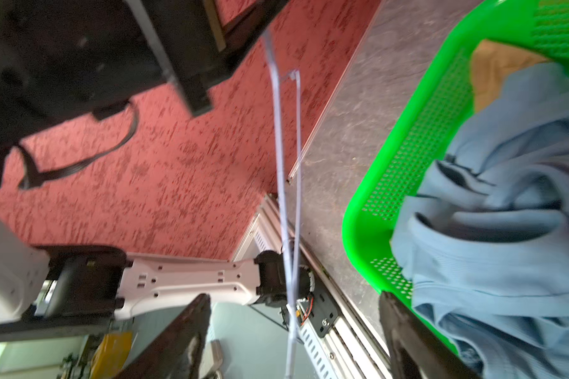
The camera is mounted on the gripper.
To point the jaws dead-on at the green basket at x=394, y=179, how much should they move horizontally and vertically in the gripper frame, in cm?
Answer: 15.4 right and 5.1 down
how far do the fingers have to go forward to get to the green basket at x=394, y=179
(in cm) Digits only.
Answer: 23.5
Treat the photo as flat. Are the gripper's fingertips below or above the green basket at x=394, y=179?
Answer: below
